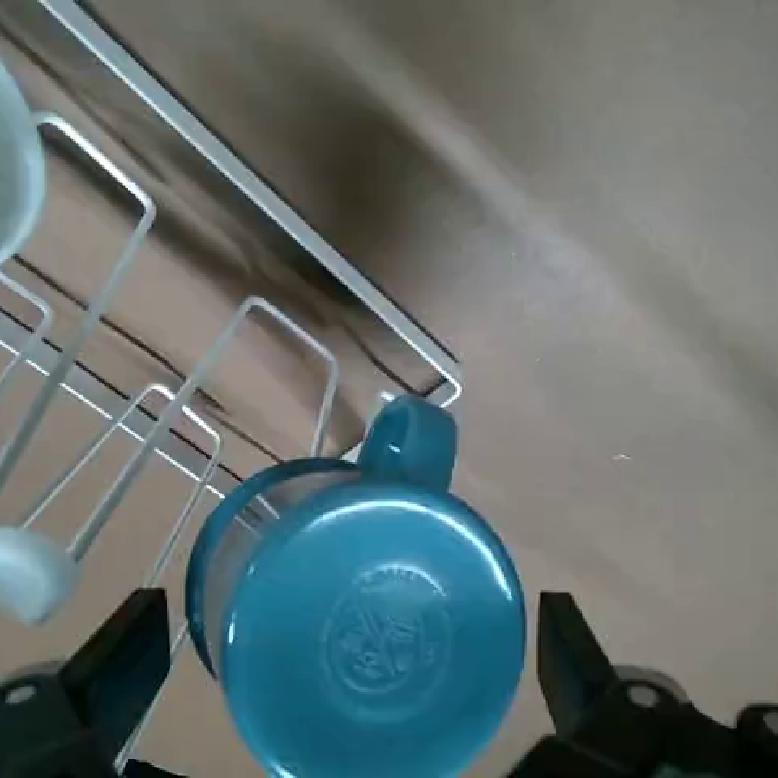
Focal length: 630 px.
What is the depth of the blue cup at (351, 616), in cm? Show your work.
Physical span ~ 6.3 cm
Edges: (213, 673), (506, 553)
Span in the image = sqrt((506 - 213)**2 + (673 - 553)**2) = 317 px
Depth = focal length * physical span / span in the image = 630 * 6.3 / 317 = 12.5 cm
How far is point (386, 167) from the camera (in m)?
0.220
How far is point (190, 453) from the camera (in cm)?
30.9
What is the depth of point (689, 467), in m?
0.294
